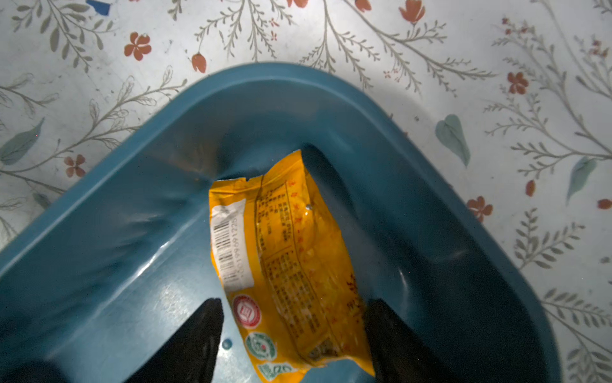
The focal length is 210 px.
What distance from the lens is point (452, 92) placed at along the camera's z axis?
137mm

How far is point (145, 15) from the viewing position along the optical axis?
133 millimetres

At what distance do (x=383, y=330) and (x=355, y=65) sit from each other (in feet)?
0.44

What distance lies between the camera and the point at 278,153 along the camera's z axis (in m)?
0.13

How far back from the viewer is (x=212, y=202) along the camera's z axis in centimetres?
10.5

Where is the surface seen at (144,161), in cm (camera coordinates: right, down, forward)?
(-5.2, -0.8, 7.4)

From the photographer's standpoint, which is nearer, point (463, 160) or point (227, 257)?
point (227, 257)

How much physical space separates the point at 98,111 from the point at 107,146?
0.82 inches

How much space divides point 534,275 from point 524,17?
6.10 inches

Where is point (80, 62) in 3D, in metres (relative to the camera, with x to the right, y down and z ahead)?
(-0.134, -0.072, 0.132)

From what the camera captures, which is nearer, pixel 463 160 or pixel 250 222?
pixel 250 222

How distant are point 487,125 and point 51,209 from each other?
0.21 metres

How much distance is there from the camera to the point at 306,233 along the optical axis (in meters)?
0.09

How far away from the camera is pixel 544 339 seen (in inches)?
2.86

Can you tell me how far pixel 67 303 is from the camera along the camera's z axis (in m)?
0.11

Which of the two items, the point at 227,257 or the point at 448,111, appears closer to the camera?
the point at 227,257

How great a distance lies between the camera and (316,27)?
0.445ft

